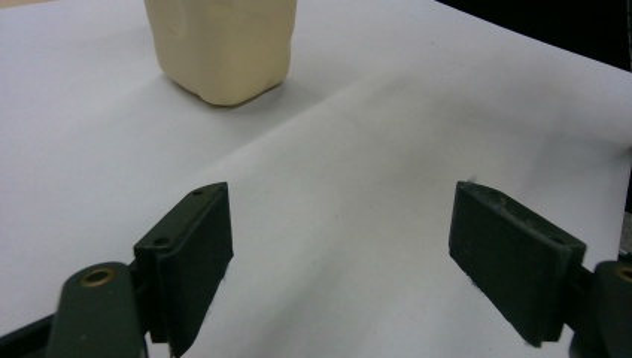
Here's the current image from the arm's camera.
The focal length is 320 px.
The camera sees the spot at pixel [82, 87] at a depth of 237 mm.
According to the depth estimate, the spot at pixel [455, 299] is 166 mm from the camera.
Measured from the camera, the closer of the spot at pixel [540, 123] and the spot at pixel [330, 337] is the spot at pixel [330, 337].
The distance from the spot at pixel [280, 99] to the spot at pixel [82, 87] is 147 mm.
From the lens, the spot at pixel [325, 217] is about 190 mm away.
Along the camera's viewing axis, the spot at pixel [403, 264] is 176 mm out.
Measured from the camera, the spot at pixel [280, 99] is 265 mm away.
